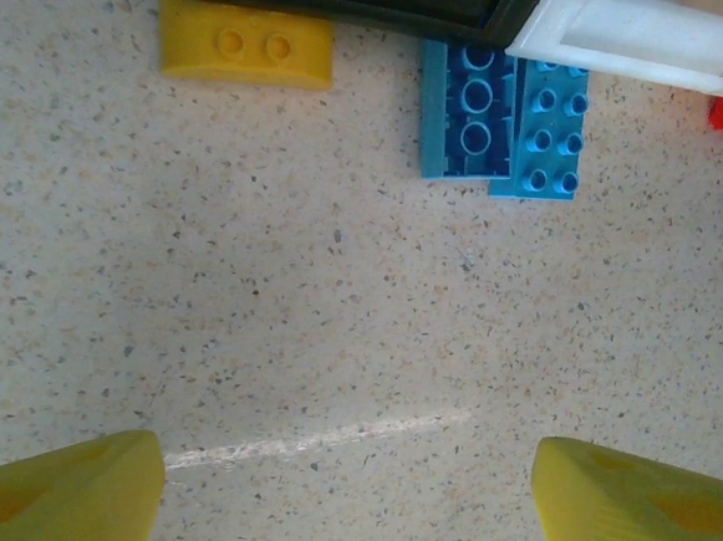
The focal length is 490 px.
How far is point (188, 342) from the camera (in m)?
0.194
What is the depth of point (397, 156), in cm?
20.6
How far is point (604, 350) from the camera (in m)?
0.258
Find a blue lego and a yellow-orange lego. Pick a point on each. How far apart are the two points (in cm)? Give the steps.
Blue lego: at (468, 81), depth ≈ 18.5 cm
Yellow-orange lego: at (222, 41), depth ≈ 15.9 cm
Gap in the image plane ≈ 8.8 cm
Depth gap = 18.5 - 15.9 = 2.6 cm
Distance = √(gap in the image plane² + depth gap²) = √(8.8² + 2.6²) = 9.2 cm
